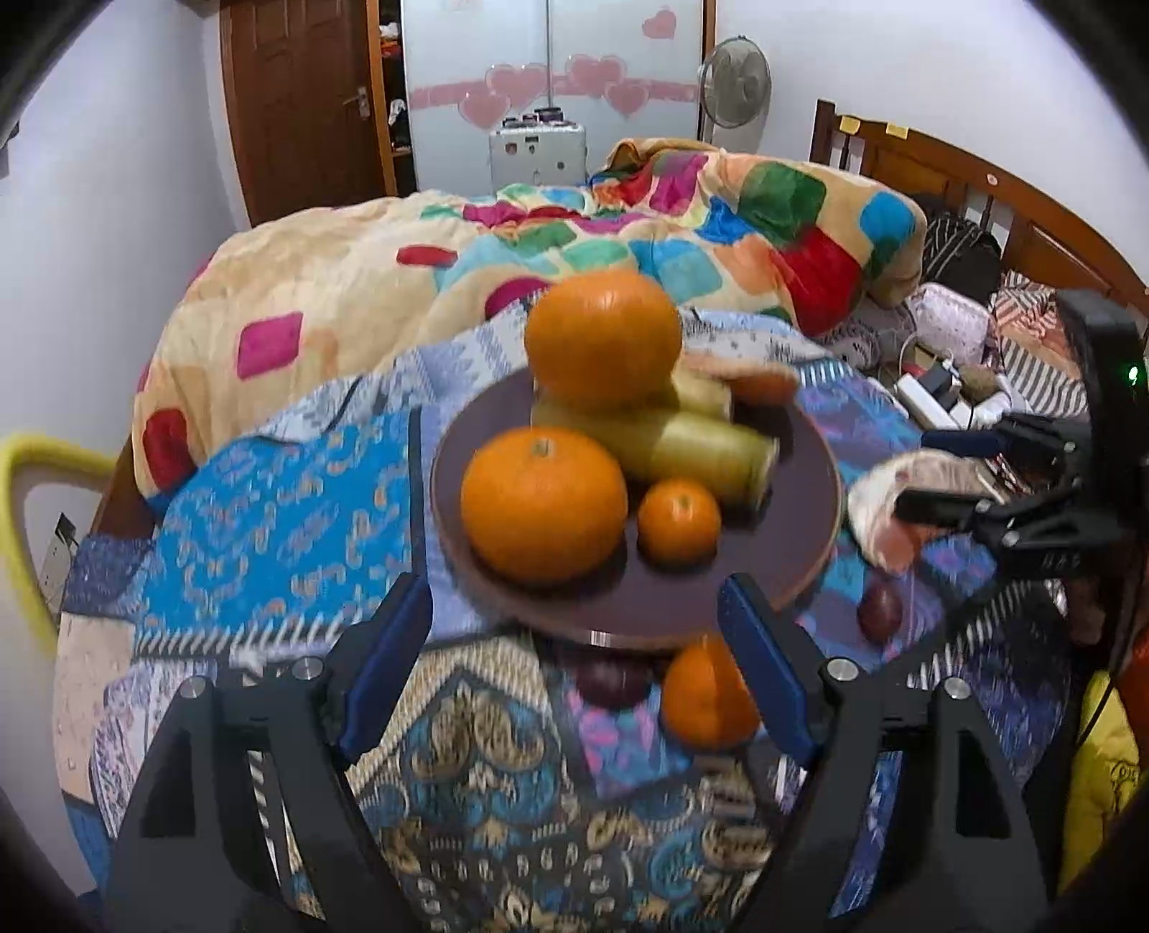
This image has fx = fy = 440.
> Which is safer from a crop that removes the top part of the photo, the dark red fruit at pixel 610,682 or the small tangerine at pixel 679,519?
[A] the small tangerine
[B] the dark red fruit
B
> Starting at the middle of the photo, does the path to the dark brown plate at pixel 803,460 head away from or towards the right border?
[A] towards
[B] away from
A
